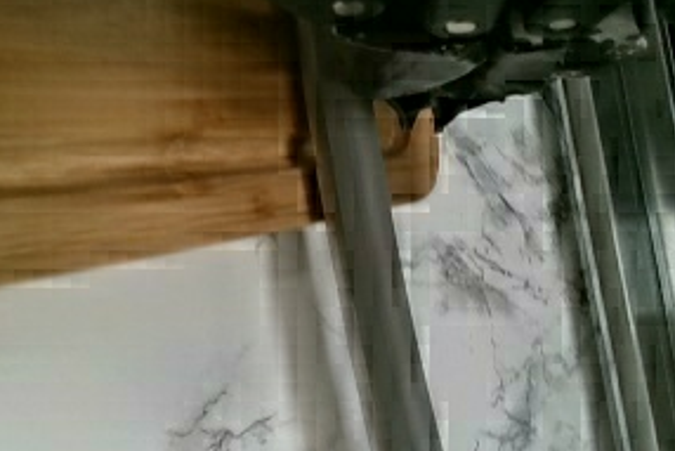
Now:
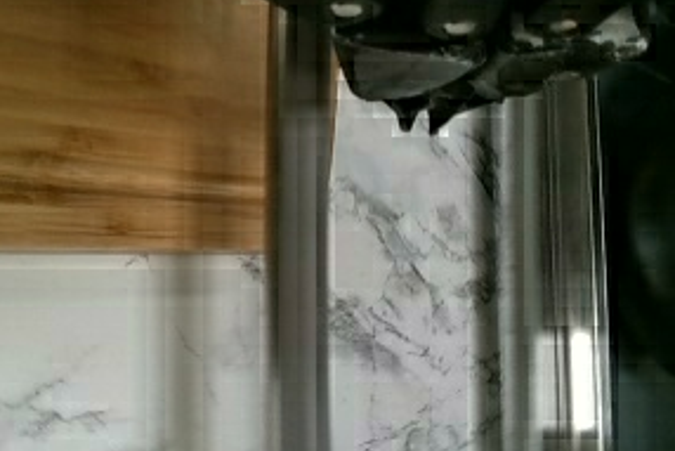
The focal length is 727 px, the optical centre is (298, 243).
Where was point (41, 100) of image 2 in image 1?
[163, 70]
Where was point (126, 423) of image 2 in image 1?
[292, 425]
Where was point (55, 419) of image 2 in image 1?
[227, 437]
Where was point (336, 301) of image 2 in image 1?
[445, 247]
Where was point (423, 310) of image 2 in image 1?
[517, 241]
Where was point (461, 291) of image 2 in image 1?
[544, 215]
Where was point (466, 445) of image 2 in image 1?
[573, 369]
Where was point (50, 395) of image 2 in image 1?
[217, 411]
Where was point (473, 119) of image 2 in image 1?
hidden
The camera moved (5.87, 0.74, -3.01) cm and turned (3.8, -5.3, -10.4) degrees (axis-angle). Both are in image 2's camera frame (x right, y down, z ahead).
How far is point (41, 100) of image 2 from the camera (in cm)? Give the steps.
Same point in image 1: (163, 70)
Lens distortion: small
Without the rotation = (163, 70) rotated by (-3.8, 5.3, 10.4) degrees = (261, 107)
Disparity in x = 261 - 41 = 220 px
Pixels from centre = 261 - 298 = -37 px
Depth = (focal length × move right - pixels from centre × move ahead) / disparity = (727 × 5.87 - (-37) × (-3.01)) / 220 = (4267.49 - 111.37) / 220 = 4156.12 / 220 = 18.9 cm
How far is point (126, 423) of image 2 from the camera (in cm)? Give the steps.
Same point in image 1: (292, 425)
Lens distortion: small
Without the rotation = (292, 425) rotated by (-3.8, 5.3, 10.4) degrees = (322, 479)
Disparity in x = 322 - 126 = 196 px
Pixels from centre = 322 - 298 = 24 px
Depth = (focal length × move right - pixels from centre × move ahead) / disparity = (727 × 5.87 - 24 × (-3.01)) / 196 = (4267.49 - (-72.24)) / 196 = 4339.73 / 196 = 22.1 cm
